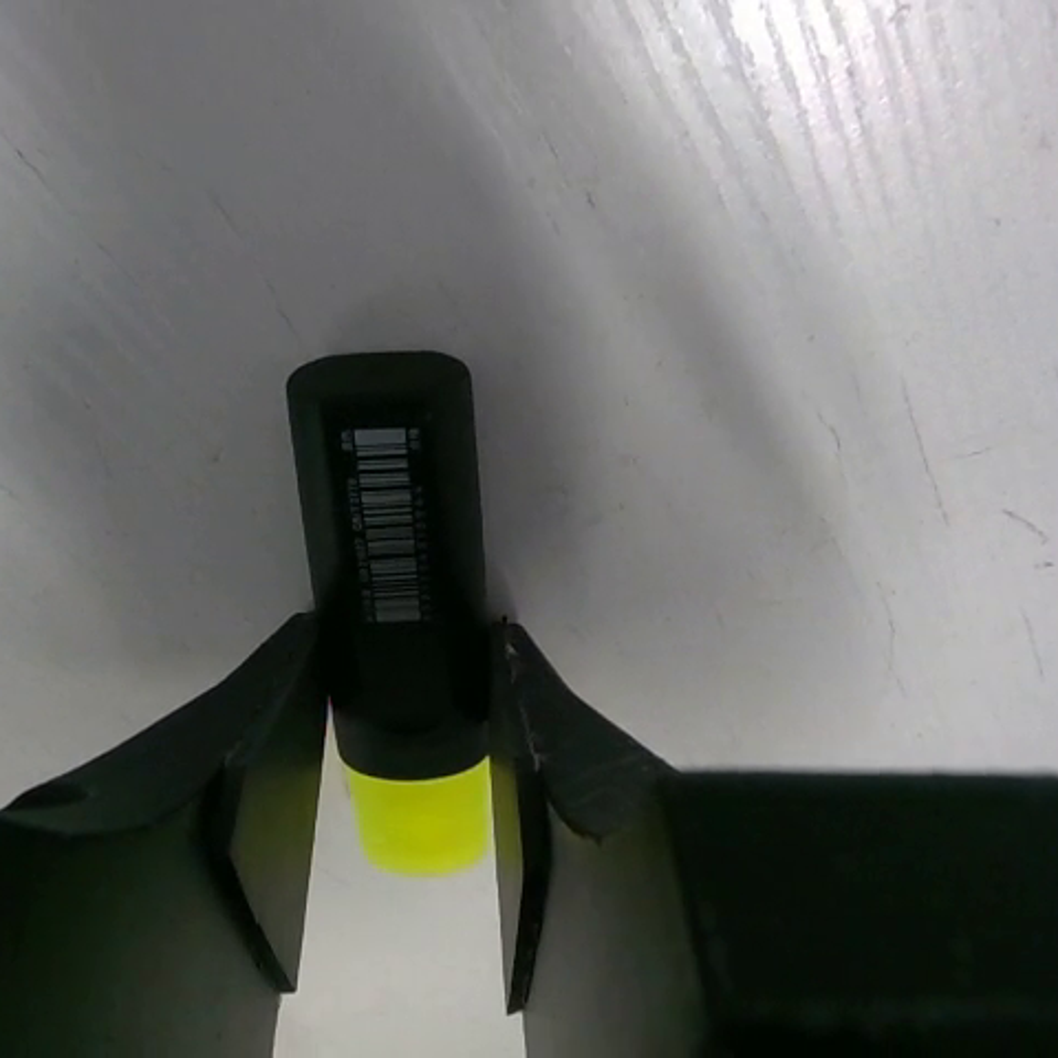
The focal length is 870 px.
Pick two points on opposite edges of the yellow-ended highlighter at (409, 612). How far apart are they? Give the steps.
True span ≈ 2.4 cm
Opposite edges: (321, 621), (483, 605)
Apparent span = √((483 - 321)² + (621 - 605)²) = 163 px
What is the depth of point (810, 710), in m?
0.163
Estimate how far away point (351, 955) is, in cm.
22.9
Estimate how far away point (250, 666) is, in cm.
11.6
